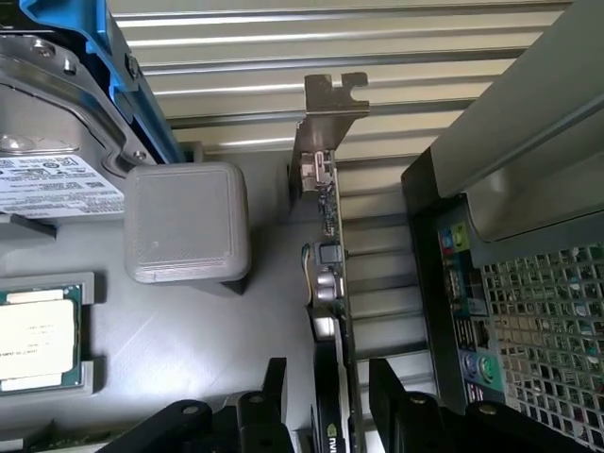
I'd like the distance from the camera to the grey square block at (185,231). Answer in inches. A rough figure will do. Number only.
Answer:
3
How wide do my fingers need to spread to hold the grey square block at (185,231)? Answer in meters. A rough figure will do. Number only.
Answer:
0.03
